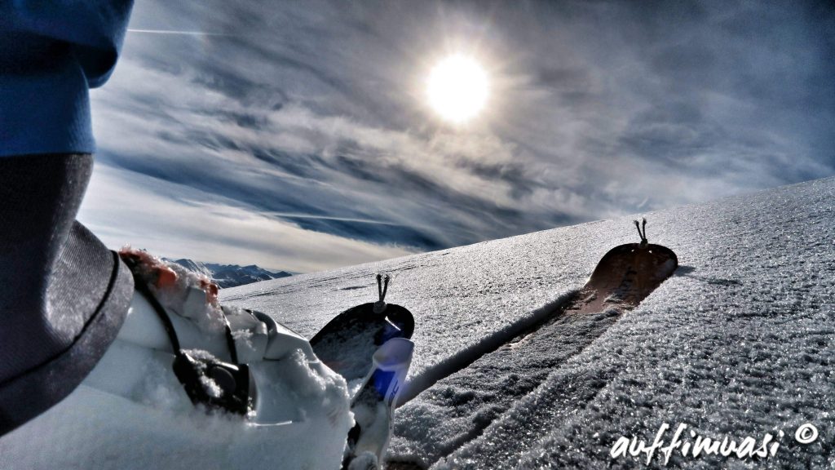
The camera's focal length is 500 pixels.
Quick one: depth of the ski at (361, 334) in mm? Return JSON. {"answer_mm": 636}
